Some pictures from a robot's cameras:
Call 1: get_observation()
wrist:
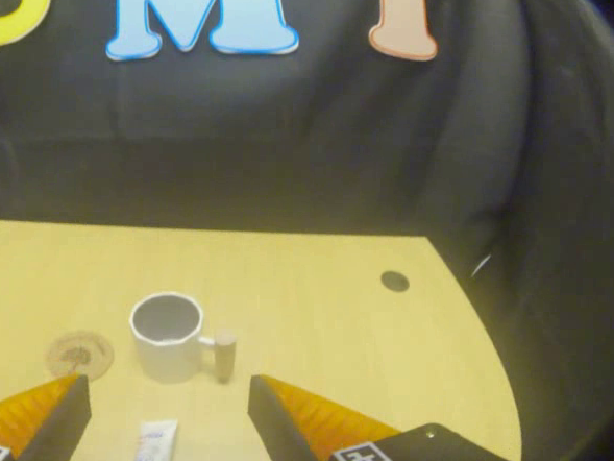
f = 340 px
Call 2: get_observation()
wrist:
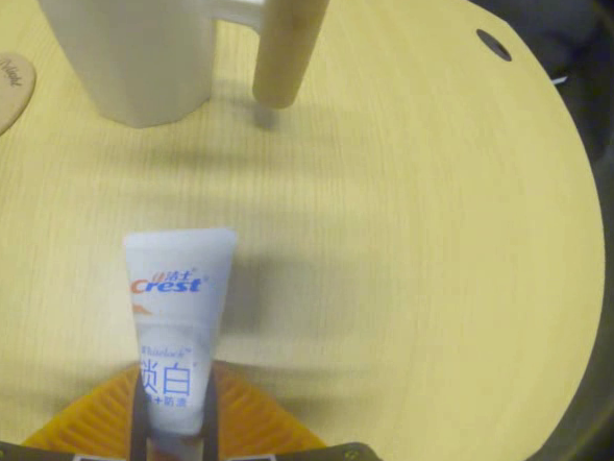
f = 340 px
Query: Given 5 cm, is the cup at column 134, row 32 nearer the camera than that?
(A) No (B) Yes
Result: A
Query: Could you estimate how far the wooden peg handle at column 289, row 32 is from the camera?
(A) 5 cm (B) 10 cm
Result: B
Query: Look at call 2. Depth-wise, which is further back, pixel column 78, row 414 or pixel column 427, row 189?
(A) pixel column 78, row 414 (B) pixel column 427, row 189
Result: B
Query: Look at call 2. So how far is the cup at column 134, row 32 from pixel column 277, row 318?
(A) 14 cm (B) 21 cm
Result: A
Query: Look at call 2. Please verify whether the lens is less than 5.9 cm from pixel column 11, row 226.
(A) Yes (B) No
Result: B
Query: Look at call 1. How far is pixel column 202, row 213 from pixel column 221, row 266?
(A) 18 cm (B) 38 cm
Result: A
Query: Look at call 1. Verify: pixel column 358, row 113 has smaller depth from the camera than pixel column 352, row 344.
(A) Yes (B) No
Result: B
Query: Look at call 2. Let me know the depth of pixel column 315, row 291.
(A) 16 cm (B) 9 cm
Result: A
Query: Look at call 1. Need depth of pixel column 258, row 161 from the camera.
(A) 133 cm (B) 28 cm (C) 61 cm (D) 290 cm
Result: C
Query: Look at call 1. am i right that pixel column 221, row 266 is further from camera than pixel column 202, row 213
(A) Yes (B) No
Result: B
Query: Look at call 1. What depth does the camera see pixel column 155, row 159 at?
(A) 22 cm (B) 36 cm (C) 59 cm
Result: C
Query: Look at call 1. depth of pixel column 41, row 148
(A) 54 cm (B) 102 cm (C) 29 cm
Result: A
